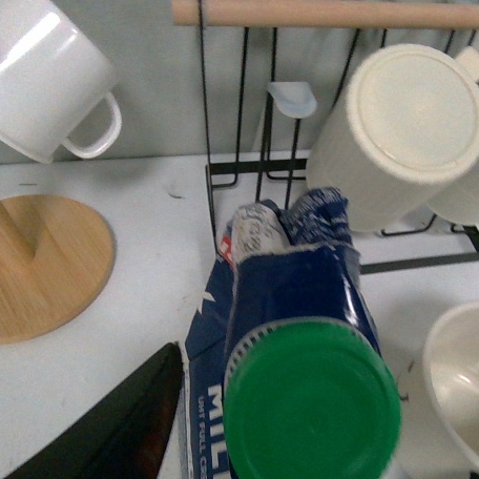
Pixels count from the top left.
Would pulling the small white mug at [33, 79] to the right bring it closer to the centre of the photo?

yes

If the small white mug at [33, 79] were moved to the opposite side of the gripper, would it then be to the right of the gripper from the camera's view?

yes

